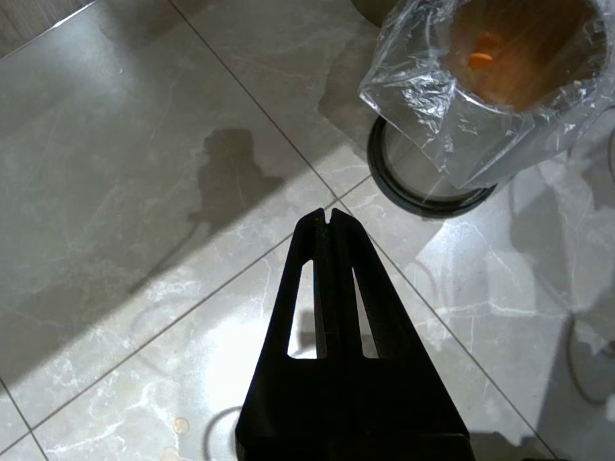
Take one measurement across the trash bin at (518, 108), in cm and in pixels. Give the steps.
Actual size ≈ 23.5 cm
Opposite edges: (374, 108), (603, 108)
Apparent size = 603 - 374 = 229 px
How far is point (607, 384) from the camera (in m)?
0.695
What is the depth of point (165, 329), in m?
0.725
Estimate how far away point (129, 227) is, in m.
0.771
